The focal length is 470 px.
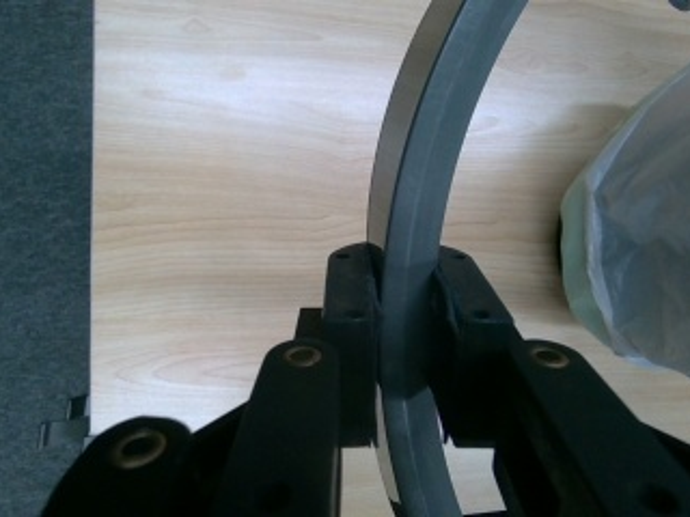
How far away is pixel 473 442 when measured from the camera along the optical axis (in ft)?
0.274

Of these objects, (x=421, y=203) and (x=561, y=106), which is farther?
(x=561, y=106)

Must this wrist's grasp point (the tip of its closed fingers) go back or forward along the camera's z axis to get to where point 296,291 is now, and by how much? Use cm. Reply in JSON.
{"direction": "forward", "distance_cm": 28.4}

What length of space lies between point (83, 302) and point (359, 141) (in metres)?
0.775

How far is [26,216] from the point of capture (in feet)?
3.011

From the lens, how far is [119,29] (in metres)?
0.372

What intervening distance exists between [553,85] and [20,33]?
999 millimetres

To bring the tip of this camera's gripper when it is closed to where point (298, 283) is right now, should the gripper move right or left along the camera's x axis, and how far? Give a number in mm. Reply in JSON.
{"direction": "left", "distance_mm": 50}

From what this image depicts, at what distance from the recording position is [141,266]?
1.229ft

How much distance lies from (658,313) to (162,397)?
14.82 inches

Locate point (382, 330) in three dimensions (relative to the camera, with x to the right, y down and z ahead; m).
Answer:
(0.007, 0.014, 0.093)

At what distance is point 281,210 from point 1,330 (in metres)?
0.823

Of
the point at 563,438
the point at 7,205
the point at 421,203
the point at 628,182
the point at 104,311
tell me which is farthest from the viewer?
the point at 7,205

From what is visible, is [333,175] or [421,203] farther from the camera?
[333,175]

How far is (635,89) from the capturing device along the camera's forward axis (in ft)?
1.508

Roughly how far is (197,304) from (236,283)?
3.5 cm

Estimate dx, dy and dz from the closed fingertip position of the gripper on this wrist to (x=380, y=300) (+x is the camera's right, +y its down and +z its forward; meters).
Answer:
(-0.004, 0.000, -0.021)

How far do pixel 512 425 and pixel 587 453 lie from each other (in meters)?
0.021

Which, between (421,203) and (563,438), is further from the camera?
(421,203)

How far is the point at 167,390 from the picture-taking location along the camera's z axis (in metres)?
0.378

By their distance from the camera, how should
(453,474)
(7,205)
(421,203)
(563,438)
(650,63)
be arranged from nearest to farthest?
(563,438)
(421,203)
(453,474)
(650,63)
(7,205)

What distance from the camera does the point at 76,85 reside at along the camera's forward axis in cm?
93.4

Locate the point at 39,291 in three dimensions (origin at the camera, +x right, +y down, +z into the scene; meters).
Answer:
(-0.601, 0.066, 0.922)

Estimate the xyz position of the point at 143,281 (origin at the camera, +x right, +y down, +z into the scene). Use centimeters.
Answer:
(-16.1, 1.8, 37.5)

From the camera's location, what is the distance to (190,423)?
380 mm

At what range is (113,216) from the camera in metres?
0.371

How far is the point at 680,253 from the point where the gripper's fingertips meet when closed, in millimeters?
271
